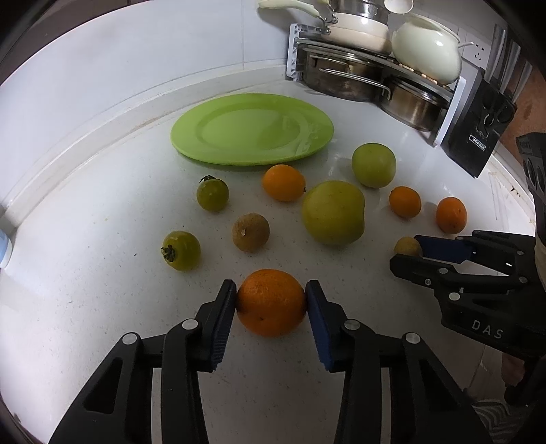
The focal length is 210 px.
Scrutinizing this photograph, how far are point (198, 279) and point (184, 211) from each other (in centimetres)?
6.9

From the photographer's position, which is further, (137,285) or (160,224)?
(160,224)

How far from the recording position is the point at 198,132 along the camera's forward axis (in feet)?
0.81

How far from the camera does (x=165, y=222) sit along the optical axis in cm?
17.1

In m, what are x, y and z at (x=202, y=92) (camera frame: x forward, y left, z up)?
(0.331, 0.134, 0.275)

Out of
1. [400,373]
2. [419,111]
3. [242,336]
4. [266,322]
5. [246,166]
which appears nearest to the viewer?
[400,373]

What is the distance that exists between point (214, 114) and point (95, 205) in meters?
0.21

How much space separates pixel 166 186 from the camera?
19.9cm

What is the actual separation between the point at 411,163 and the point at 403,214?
0.456 feet

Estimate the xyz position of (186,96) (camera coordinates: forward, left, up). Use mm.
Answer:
(313, 160, 258)

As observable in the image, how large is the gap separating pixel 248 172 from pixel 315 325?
0.17 m

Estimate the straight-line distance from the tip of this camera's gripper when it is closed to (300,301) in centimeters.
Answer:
3.0

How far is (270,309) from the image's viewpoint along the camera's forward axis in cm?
9.9

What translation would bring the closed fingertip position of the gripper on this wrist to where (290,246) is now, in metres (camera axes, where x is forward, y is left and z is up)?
(0.031, -0.016, 0.023)

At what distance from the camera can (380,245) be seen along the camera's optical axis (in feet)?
0.54

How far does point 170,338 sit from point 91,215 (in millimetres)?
210

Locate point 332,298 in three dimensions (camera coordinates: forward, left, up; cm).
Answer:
(13.8, -4.3, -4.7)

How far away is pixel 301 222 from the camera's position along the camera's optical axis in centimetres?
17.5

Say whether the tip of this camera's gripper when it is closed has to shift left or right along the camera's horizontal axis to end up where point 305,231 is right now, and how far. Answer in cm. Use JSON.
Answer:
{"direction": "right", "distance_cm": 2.9}

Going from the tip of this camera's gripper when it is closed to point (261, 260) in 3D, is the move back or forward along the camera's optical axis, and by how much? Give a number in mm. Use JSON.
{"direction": "forward", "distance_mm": 23}

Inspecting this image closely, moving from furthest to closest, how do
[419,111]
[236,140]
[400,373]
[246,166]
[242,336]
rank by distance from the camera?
[419,111] > [236,140] > [246,166] > [242,336] > [400,373]

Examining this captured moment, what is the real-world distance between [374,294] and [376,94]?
48.4 cm

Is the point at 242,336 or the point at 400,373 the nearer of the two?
the point at 400,373

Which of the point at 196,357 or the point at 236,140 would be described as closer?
the point at 196,357

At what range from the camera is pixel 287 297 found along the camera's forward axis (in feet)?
0.33

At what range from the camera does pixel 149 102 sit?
27.0 centimetres

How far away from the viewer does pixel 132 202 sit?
0.611 feet
